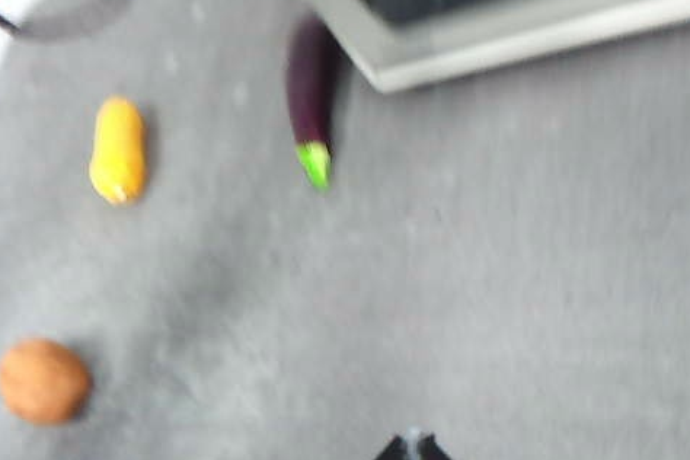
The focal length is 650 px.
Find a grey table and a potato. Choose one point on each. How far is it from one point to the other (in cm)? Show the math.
Grey table: at (596, 268), depth ≈ 38.1 cm
Potato: at (44, 379), depth ≈ 51.5 cm
Offset across the image ≈ 40.2 cm
Depth offset = 51.5 - 38.1 = 13.4 cm
Distance = sqrt(offset across the image^2 + depth offset^2) = sqrt(40.2^2 + 13.4^2) = 42.4 cm
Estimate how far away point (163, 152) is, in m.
0.65
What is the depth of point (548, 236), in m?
0.40
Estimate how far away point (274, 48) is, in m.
0.63
